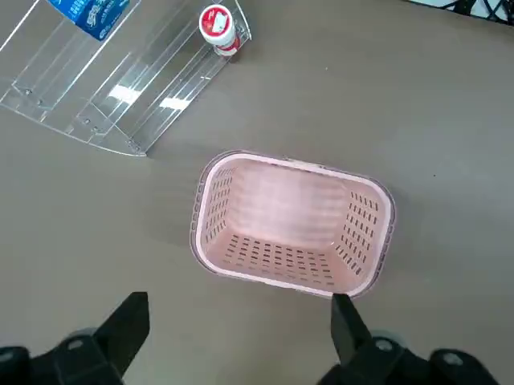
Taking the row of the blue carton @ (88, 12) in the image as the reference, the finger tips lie below it.
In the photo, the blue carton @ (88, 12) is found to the left of the gripper.
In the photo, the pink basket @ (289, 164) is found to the right of the gripper.
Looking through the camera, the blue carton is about 36.9 cm away.
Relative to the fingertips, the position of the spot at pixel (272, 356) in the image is lower.
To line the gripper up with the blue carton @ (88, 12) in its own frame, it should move 19.8 cm left and 24.2 cm up.
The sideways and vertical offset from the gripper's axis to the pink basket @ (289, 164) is 4.9 cm right and 5.9 cm up.
